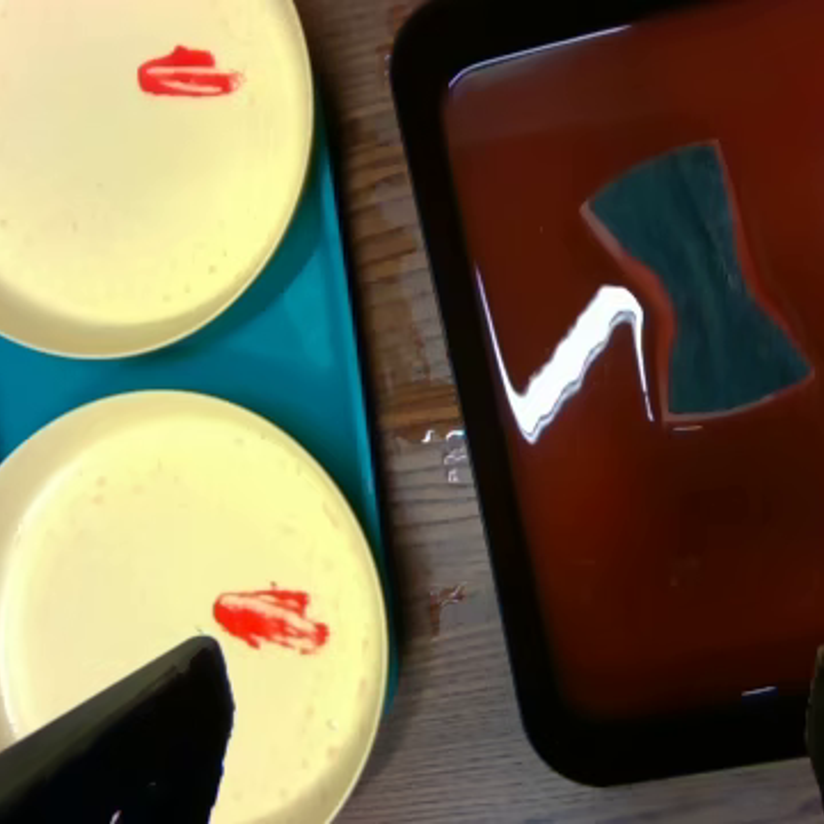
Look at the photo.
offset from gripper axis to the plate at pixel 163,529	5.5 inches left, then 3.7 inches down
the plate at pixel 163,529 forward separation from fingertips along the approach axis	6.8 inches
